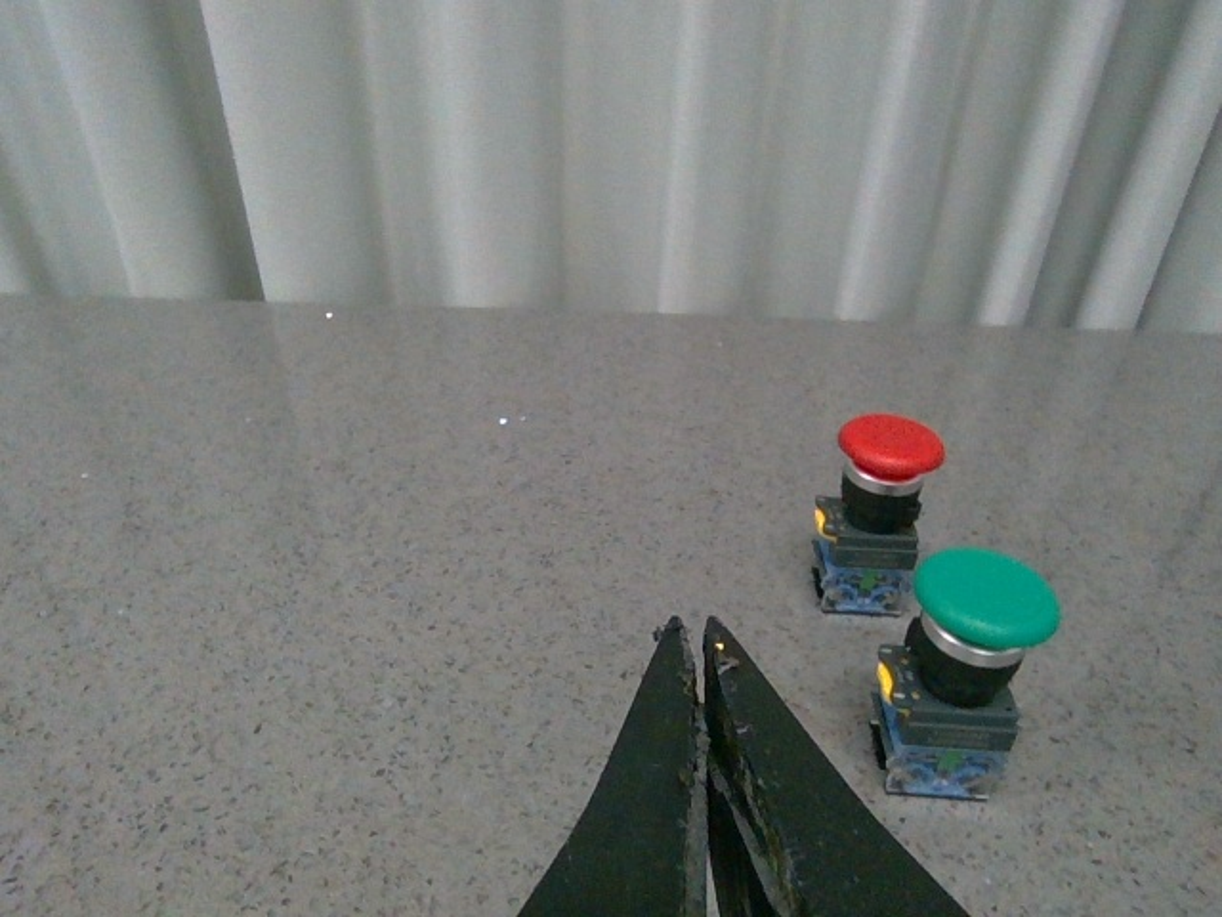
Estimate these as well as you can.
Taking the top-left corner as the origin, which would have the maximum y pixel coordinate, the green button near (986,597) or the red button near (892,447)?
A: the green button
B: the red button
A: the green button
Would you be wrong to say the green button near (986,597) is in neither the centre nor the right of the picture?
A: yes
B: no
A: yes
